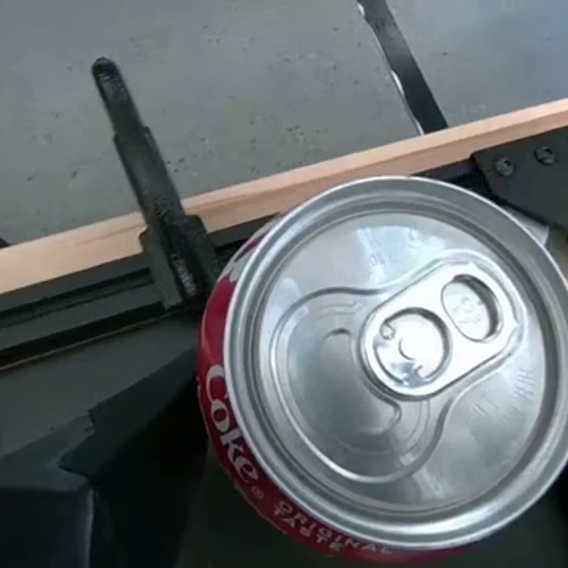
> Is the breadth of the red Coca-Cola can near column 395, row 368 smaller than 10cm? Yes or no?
Yes
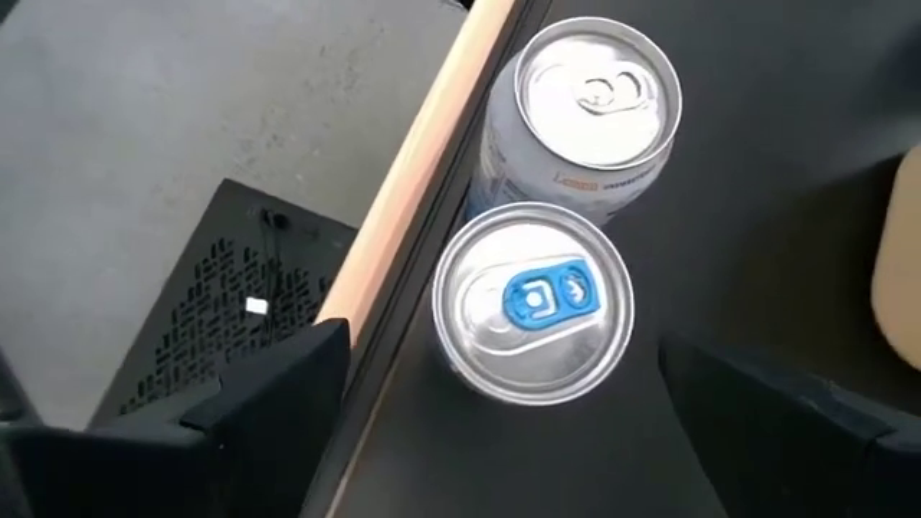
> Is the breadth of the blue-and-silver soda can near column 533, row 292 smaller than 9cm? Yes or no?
Yes
